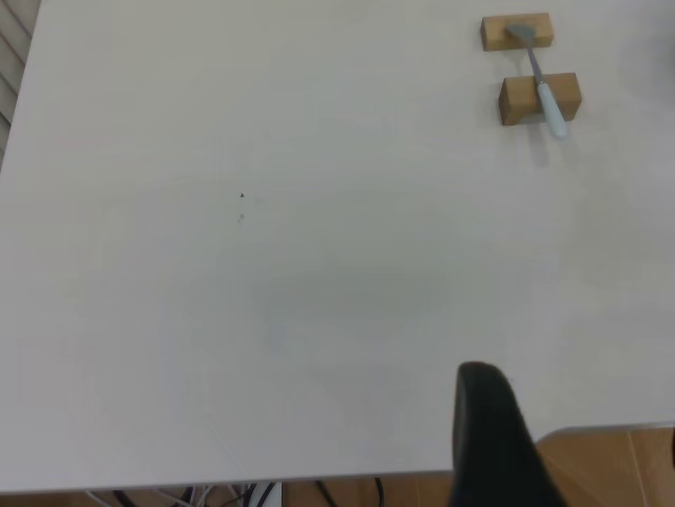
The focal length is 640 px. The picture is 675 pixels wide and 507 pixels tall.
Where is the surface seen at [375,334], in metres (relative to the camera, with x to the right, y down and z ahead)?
(0.024, 0.056, 0.495)

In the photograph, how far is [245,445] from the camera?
46.5cm

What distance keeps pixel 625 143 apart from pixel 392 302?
0.247m

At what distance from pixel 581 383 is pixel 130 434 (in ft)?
1.079

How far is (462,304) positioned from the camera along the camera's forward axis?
50.2 centimetres

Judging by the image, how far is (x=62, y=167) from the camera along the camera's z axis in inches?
22.66

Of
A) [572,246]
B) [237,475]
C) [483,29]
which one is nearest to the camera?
[237,475]

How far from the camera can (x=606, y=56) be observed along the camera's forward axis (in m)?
0.597

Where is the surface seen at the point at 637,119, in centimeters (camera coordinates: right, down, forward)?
(25.4, -12.3, 56.6)

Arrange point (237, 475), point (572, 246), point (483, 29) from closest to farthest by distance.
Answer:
point (237, 475)
point (572, 246)
point (483, 29)

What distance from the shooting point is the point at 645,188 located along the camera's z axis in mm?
536

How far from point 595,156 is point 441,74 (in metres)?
0.156

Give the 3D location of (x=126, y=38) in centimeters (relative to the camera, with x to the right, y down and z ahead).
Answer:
(-21.3, -21.7, 63.7)

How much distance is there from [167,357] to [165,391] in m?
0.026

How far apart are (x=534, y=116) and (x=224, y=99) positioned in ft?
0.918

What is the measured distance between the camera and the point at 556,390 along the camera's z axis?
470 millimetres

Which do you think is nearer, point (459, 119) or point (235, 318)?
point (235, 318)

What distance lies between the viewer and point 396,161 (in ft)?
1.840

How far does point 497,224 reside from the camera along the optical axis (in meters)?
0.529

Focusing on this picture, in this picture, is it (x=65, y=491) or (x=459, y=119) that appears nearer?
(x=65, y=491)

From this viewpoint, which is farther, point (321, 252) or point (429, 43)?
point (429, 43)

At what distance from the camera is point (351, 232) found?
53.3cm

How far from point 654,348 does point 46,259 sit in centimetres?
48.1
